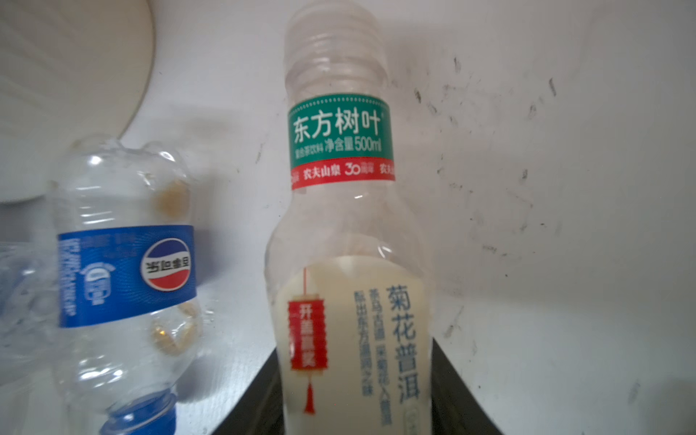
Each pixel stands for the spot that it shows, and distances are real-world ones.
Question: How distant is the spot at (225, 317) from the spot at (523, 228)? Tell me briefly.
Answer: Best guess: 0.211 meters.

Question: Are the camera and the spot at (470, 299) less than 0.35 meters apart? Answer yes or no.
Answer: yes

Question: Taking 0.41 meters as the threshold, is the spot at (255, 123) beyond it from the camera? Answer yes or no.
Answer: no

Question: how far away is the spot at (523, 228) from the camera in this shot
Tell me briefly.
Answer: Estimated at 0.170 meters.

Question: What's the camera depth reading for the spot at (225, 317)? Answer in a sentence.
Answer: It's roughly 0.162 meters from the lens.

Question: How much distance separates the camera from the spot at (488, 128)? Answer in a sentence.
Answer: Its depth is about 0.177 meters.

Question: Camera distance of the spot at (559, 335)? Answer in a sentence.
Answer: Its depth is about 0.162 meters.

